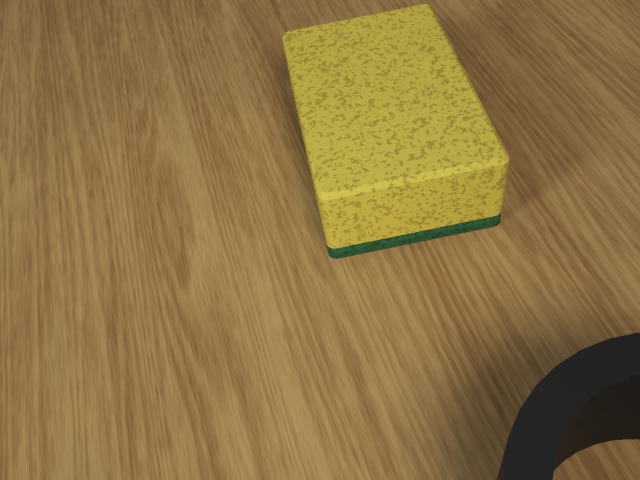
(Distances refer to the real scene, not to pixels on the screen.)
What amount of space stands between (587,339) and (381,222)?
8.8 cm

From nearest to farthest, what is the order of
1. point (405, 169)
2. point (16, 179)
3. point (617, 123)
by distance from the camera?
point (405, 169)
point (617, 123)
point (16, 179)

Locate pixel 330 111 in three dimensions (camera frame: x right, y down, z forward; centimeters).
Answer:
(0.4, -5.4, 27.3)

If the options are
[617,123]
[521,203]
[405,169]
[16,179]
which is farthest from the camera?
[16,179]

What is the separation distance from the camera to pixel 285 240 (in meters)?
0.284

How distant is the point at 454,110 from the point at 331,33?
0.080 m

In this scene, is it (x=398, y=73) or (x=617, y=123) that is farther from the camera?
(x=617, y=123)

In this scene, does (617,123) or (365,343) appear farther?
(617,123)

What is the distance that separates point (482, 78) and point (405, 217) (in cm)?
11.8

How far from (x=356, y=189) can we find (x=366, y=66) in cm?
7.4

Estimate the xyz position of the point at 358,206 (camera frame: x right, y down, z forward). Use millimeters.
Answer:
(15, -13, 250)

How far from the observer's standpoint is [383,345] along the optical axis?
24.6cm

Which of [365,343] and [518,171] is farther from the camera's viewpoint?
[518,171]

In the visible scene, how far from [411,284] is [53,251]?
162 mm

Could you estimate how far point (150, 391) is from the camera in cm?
24.5

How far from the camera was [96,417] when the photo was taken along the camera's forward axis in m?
0.241

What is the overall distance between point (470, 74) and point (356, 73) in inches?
3.25

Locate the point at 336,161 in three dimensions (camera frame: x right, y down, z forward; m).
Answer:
(0.006, -0.031, 0.254)

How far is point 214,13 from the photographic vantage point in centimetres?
40.7

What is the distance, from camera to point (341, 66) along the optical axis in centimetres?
29.2

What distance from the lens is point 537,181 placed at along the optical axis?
0.288 metres

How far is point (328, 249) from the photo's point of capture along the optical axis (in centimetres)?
27.1

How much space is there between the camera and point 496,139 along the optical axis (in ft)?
0.824
